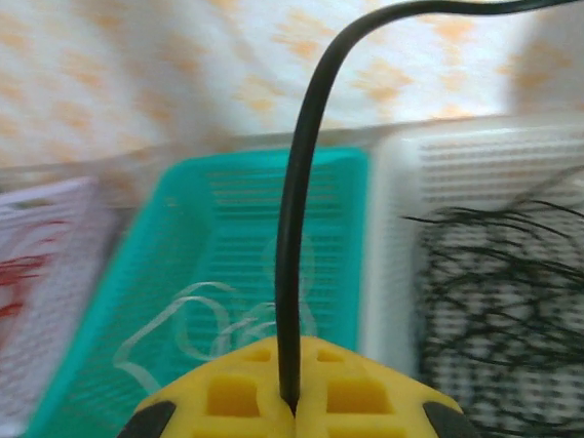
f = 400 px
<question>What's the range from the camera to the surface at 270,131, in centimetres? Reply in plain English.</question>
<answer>Maybe 50.4 cm.</answer>
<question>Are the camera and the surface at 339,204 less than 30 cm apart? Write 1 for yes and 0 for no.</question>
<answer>0</answer>
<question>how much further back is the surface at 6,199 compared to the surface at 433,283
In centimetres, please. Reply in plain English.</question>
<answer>Something like 20.3 cm.</answer>
